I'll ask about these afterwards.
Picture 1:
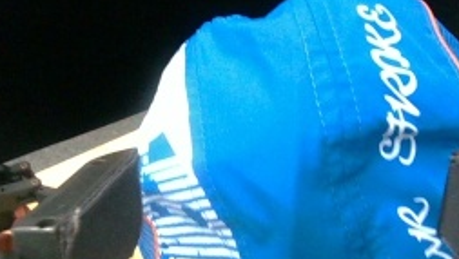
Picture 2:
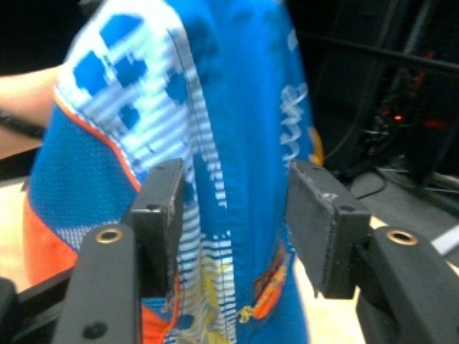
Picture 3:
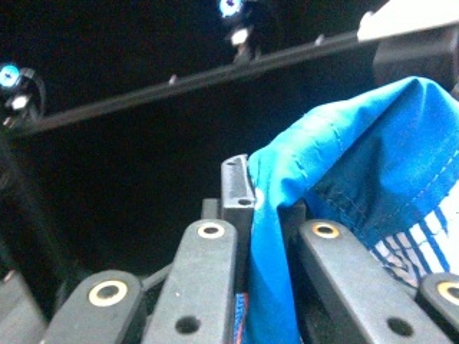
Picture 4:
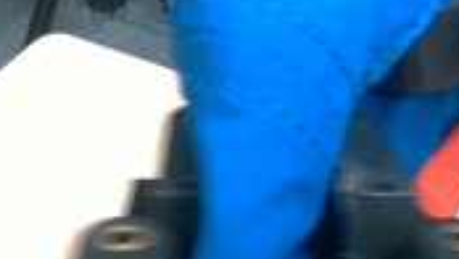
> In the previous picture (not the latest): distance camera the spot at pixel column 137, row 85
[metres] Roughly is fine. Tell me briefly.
It's about 1.0 m away.
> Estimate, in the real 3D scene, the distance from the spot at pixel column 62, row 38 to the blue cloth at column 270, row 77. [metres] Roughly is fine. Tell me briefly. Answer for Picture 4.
I'd say 0.5 m.
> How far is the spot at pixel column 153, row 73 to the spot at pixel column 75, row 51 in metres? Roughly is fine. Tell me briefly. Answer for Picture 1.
That's roughly 0.3 m.
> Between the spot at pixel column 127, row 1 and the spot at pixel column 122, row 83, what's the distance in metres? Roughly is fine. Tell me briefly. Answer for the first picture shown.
I get 0.3 m.
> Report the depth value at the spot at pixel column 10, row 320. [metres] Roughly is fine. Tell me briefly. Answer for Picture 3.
Depth: 1.7 m.
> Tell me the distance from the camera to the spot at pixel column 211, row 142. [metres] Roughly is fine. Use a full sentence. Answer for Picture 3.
The spot at pixel column 211, row 142 sits about 1.1 m away.
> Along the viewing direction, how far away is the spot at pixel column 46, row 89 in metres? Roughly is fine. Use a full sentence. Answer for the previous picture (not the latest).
The spot at pixel column 46, row 89 sits about 1.0 m away.
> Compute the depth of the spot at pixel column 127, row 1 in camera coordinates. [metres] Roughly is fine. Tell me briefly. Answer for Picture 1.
1.2 m.
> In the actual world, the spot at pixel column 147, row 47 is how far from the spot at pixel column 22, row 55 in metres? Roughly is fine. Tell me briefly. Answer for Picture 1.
It's about 0.4 m.
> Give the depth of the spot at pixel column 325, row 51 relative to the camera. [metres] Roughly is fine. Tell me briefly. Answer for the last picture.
The depth is 0.1 m.
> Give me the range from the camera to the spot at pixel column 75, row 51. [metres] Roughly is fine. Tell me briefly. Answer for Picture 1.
1.2 m, roughly.
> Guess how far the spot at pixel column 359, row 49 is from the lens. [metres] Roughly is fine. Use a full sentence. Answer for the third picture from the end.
The spot at pixel column 359, row 49 sits about 1.2 m away.
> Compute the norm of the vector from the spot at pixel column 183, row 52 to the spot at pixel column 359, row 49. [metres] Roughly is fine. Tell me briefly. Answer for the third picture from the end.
Just about 1.3 m.
